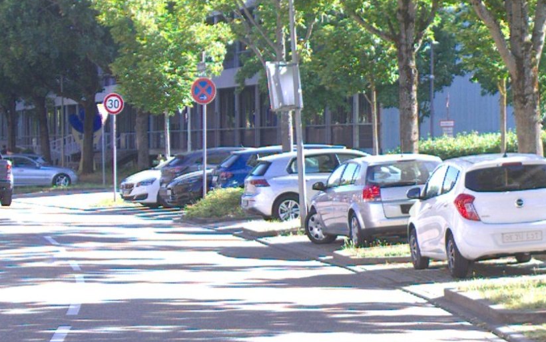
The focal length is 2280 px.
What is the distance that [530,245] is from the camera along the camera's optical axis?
2740 cm

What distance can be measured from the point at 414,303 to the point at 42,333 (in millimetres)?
5674

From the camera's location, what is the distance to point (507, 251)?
2763 cm

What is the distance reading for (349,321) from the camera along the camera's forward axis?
21378 millimetres

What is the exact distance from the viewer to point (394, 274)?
29802mm

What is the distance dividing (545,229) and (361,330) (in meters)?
7.96

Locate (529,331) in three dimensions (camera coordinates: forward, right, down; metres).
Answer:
(19.79, 2.23, 1.38)

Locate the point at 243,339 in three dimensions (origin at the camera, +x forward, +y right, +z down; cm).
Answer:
(1927, -25, 141)

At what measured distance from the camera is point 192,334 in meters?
19.6

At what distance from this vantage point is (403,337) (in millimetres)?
19633

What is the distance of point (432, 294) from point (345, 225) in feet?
42.5

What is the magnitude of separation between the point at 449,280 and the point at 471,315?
6.04 metres

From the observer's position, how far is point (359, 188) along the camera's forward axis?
37.2 m

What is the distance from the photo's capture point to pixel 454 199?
2894 cm

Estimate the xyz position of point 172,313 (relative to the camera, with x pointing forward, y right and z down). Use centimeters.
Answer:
(2244, -99, 138)

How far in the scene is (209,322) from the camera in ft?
68.4
